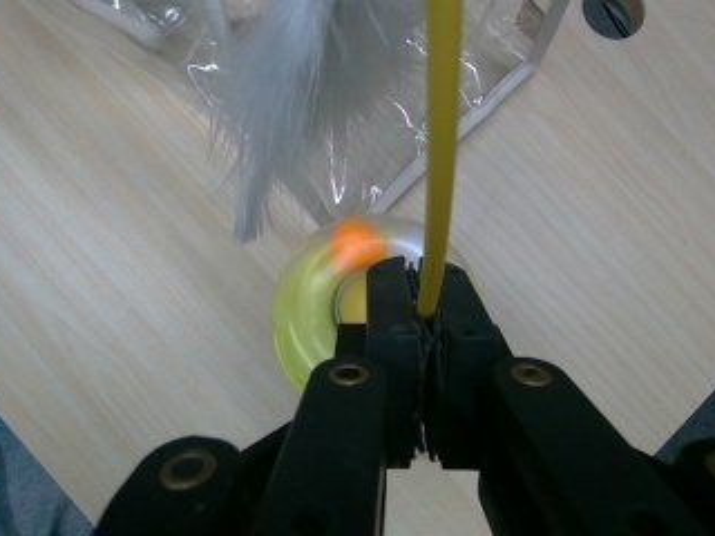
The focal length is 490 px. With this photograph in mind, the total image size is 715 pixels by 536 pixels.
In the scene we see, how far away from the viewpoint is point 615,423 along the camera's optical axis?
1.083ft

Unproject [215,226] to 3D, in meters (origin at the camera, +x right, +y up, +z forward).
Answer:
(-0.096, 0.028, 0.333)

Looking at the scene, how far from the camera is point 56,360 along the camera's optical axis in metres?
0.321

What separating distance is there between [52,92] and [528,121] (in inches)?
13.22

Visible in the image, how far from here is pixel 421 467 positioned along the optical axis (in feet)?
1.053

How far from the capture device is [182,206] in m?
0.334

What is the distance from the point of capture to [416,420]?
0.284 ft

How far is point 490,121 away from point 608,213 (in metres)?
0.108

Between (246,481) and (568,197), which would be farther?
(568,197)

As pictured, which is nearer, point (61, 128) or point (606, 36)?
point (61, 128)

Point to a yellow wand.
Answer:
[441,135]

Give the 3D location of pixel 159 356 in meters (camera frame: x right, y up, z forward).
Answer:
(-0.130, -0.058, 0.323)

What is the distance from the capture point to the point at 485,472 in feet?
0.250

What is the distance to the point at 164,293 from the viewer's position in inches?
12.89

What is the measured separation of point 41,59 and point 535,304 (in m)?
0.384

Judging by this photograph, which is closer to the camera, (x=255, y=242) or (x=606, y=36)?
(x=255, y=242)

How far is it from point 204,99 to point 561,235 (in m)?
0.270

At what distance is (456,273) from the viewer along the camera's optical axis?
11.4cm
